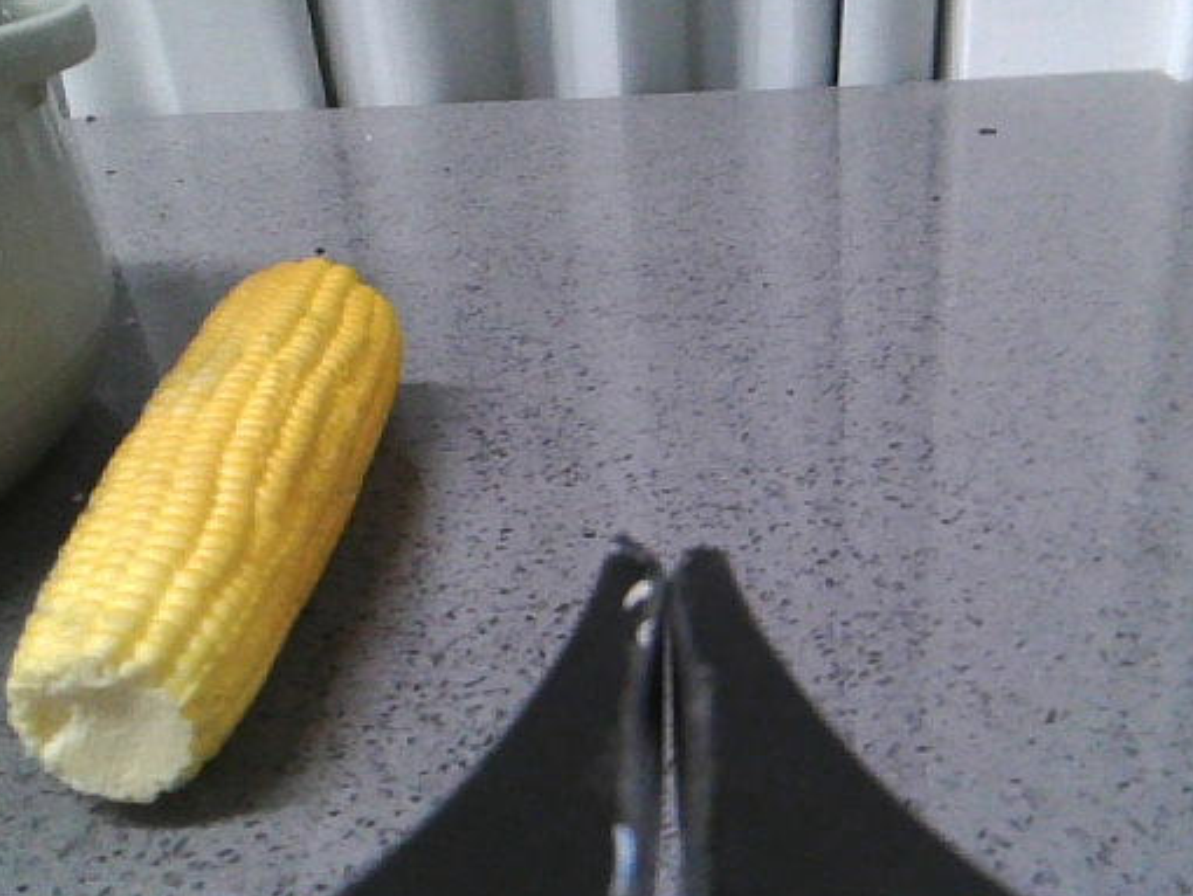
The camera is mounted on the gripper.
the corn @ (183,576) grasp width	0.046 m
